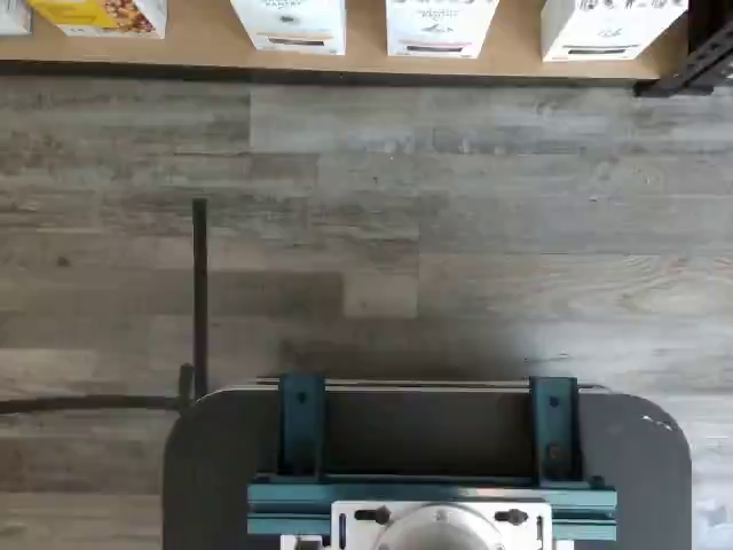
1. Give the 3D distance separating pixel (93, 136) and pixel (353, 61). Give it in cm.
Somewhere around 39.5 centimetres.
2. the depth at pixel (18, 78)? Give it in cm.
It's 100.7 centimetres away.
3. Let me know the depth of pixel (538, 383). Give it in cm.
Close to 63.4 centimetres.
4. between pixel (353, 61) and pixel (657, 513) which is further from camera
Pixel (353, 61).
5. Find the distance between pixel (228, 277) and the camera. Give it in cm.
Depth: 99.6 centimetres.
